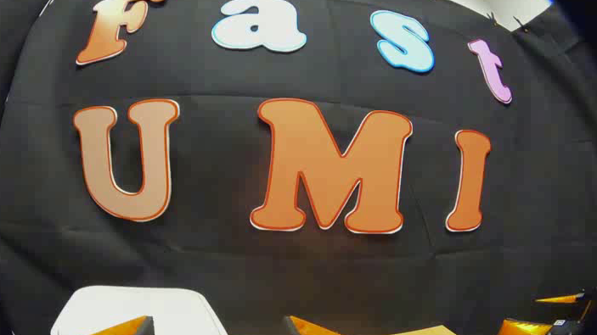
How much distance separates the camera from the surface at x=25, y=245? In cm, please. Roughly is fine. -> 45cm
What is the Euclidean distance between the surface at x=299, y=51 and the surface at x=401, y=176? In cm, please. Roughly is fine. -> 42cm
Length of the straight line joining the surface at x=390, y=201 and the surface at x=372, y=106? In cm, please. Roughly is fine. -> 26cm
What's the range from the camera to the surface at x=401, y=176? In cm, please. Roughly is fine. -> 64cm
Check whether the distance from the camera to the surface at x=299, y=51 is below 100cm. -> Yes
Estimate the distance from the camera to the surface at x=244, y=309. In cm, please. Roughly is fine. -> 60cm
